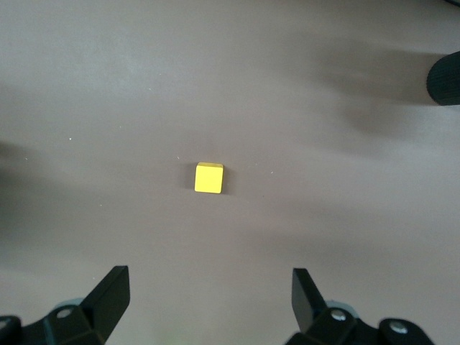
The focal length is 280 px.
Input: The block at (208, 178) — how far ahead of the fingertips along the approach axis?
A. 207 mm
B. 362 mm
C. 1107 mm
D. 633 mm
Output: B. 362 mm
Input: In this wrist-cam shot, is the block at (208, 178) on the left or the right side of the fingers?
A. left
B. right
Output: A. left
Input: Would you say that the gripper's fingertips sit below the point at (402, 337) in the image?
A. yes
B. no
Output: B. no
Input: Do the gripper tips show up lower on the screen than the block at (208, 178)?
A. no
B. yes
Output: B. yes
